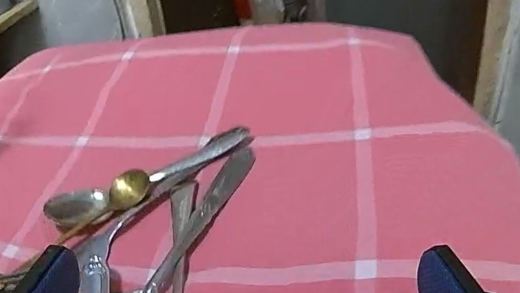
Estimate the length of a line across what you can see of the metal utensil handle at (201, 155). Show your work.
Real size ≈ 7.2 cm
Edge pixels: (153, 182), (249, 130)
Size in the image = √((249 - 153)² + (182 - 130)²) = 109 px
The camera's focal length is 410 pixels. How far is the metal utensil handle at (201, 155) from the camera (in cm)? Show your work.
Distance = focal length × real size / size in the image = 410 × 7.2 / 109 = 27.1 cm
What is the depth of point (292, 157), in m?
0.243
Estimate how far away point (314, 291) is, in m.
0.159
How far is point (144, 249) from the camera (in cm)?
20.8
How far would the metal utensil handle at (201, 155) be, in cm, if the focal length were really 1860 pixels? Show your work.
Distance = focal length × real size / size in the image = 1860 × 7.2 / 109 = 122.9 cm
